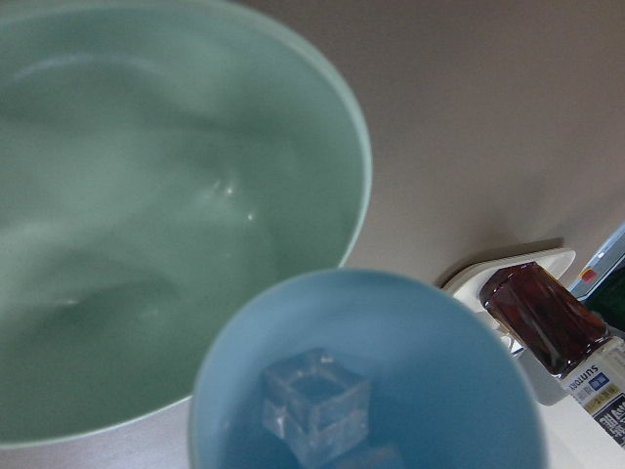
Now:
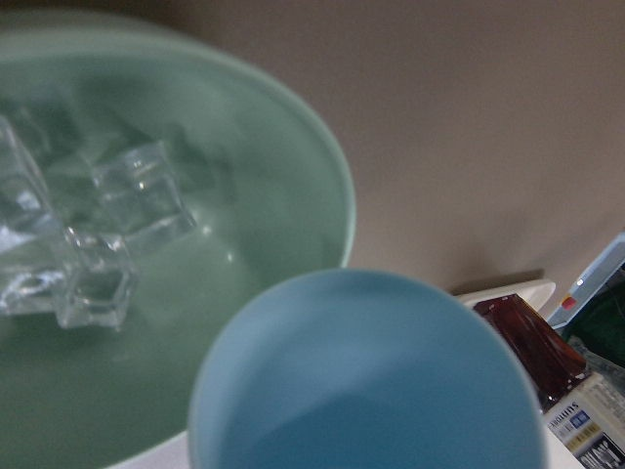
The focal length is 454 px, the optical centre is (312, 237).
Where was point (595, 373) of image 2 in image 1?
[615, 337]
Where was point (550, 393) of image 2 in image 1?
[569, 357]
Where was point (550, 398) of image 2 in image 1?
[569, 362]
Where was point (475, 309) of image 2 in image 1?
[494, 277]
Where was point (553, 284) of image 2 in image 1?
[573, 253]
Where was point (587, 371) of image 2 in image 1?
[607, 335]
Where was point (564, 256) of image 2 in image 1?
[584, 225]
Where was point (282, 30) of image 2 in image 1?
out of view
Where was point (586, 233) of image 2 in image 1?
[605, 201]
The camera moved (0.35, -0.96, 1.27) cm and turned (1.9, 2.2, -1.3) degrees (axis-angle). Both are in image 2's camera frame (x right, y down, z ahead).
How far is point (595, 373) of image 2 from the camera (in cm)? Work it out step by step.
In image 1: (615, 337)
Lens distortion: small
Without the rotation = (615, 337) rotated by (-1.9, -2.2, 1.3) degrees = (590, 357)
Parallax in y = 357 - 373 = -16 px
Pixels from centre = 357 - 237 = 120 px
Depth = (focal length * move down - pixels from centre * move ahead) / parallax = (454 * (-0.96) - 120 * 1.27) / (-16) = (-435.84 - 152.4) / (-16) = -588.24 / (-16) = 36.8 cm
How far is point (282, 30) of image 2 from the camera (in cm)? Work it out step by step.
In image 1: out of view, so can't triangulate
Depth by eye ~ 13.8 cm
